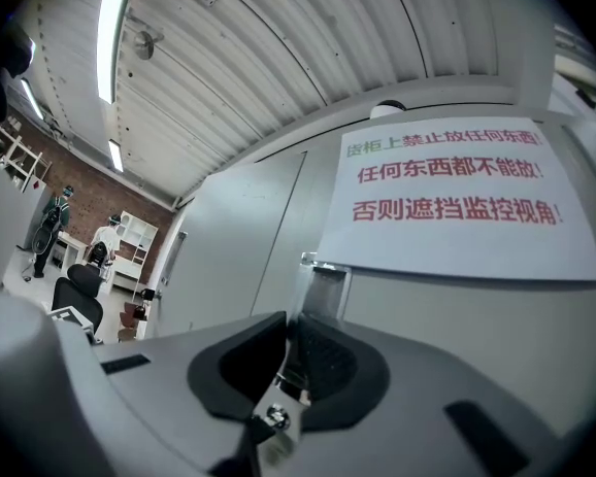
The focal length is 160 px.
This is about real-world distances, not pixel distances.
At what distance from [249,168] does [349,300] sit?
25.5 cm

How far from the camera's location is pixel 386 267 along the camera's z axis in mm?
105

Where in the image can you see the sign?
[453,193]

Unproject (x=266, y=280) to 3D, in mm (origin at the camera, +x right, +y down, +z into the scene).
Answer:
(-30, 40, 143)

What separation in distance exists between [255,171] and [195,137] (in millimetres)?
2018

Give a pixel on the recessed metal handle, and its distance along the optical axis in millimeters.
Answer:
(324, 286), 118 millimeters

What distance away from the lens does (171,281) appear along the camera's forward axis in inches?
9.11

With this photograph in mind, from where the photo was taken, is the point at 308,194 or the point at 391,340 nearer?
the point at 391,340

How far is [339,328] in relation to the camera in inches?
2.93

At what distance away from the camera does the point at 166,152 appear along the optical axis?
1.792m

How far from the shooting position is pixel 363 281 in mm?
111

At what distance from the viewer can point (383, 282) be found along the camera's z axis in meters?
0.106

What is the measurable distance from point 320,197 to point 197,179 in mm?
3087

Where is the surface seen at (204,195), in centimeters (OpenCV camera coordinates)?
(-19.4, -9.0, 29.1)

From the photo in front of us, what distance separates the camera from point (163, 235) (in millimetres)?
3318

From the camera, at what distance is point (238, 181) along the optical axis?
250mm

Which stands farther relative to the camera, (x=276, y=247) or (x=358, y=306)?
(x=276, y=247)

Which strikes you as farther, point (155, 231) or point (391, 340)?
point (155, 231)

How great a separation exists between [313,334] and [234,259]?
0.134m
